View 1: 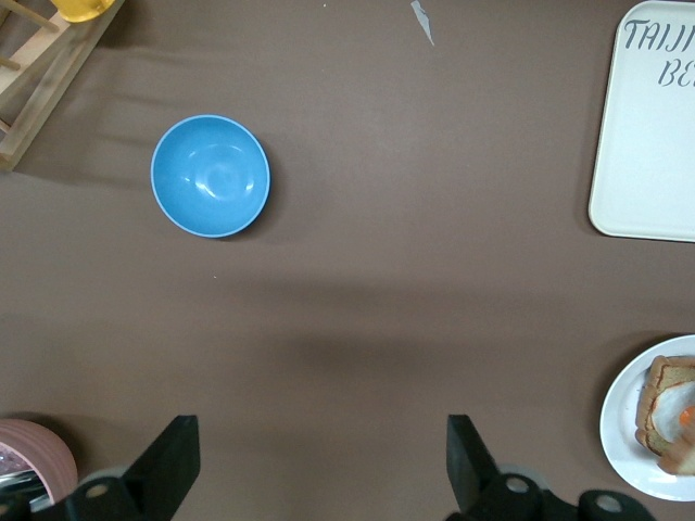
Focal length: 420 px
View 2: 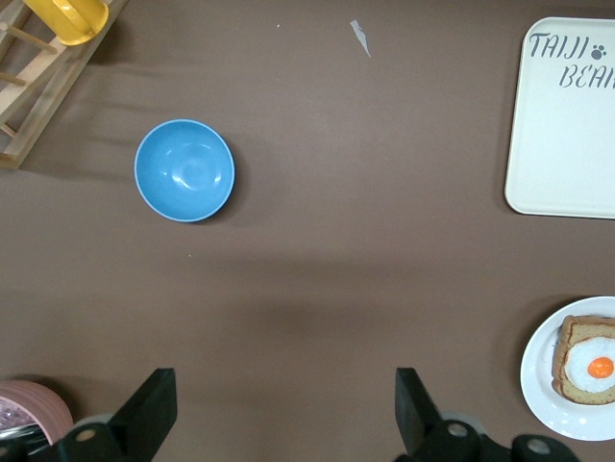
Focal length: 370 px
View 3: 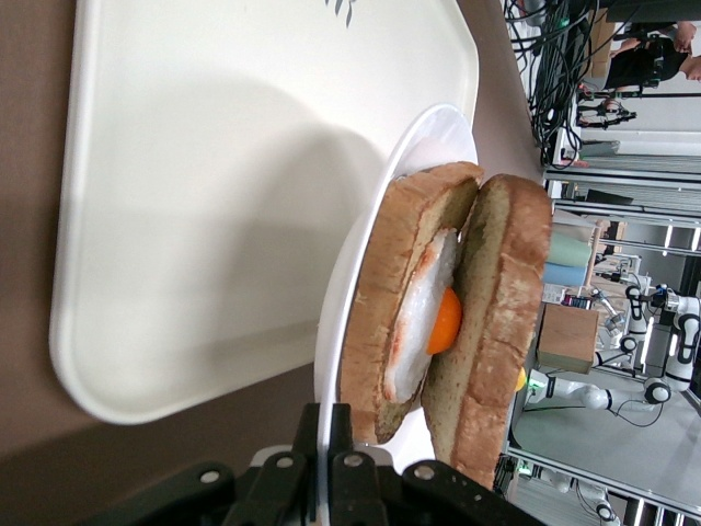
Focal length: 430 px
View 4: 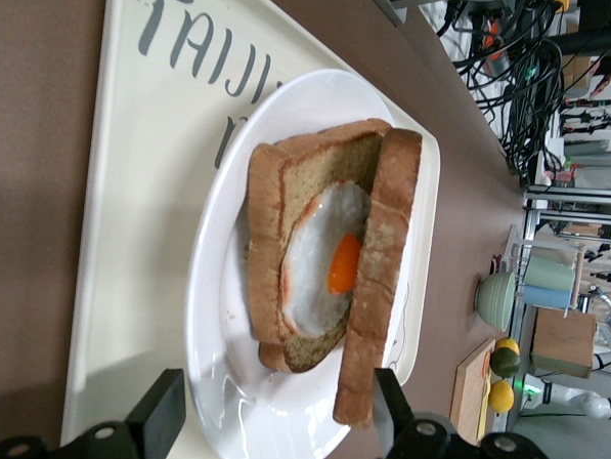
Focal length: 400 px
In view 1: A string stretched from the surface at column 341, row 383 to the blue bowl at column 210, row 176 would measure 309 mm.
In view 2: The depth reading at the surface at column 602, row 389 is 542 mm.
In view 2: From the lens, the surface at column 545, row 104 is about 516 mm away.
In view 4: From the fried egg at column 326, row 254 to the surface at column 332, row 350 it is 96 mm.
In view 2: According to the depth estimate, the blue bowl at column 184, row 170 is 530 mm from the camera.
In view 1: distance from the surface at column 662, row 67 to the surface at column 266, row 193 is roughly 480 mm
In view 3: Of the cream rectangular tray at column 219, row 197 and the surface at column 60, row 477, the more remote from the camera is the cream rectangular tray at column 219, row 197.
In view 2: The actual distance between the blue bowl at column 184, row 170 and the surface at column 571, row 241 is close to 570 mm.
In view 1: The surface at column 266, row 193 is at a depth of 471 mm.
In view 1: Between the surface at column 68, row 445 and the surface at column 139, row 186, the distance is 374 mm.
